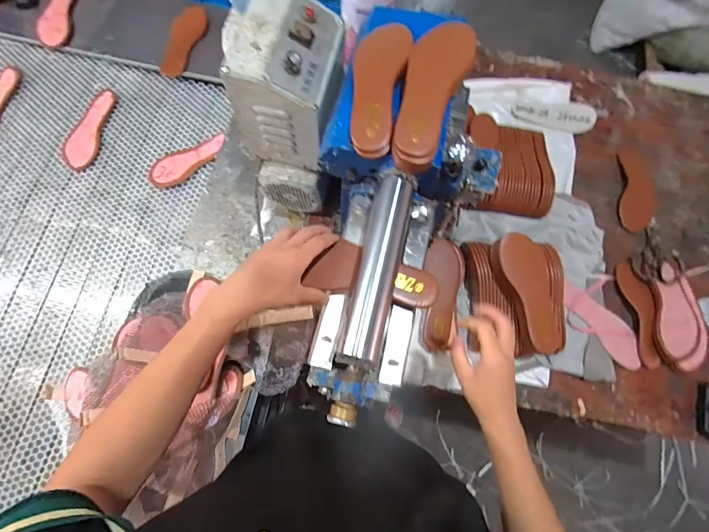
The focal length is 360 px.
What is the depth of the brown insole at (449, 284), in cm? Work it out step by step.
Endpoints: (443, 238), (442, 350)
Actual size ≈ 22.9 cm
Apparent size = √((443 - 442)² + (350 - 238)²) = 112 px
Depth = focal length × actual size / apparent size = 360 × 22.9 / 112 = 73.6 cm
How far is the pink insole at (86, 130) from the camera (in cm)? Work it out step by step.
Endpoints: (115, 96), (66, 165)
Actual size ≈ 21.0 cm
Apparent size = √((115 - 66)² + (165 - 96)²) = 85 px
Depth = focal length × actual size / apparent size = 360 × 21.0 / 85 = 88.9 cm
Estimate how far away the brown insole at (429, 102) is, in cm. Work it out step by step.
Endpoints: (456, 22), (397, 167)
Actual size ≈ 21.6 cm
Apparent size = √((456 - 397)² + (167 - 22)²) = 157 px
Depth = focal length × actual size / apparent size = 360 × 21.6 / 157 = 49.5 cm
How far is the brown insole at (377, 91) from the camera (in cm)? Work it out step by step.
Endpoints: (391, 24), (361, 156)
Actual size ≈ 19.2 cm
Apparent size = √((391 - 361)² + (156 - 24)²) = 135 px
Depth = focal length × actual size / apparent size = 360 × 19.2 / 135 = 51.2 cm
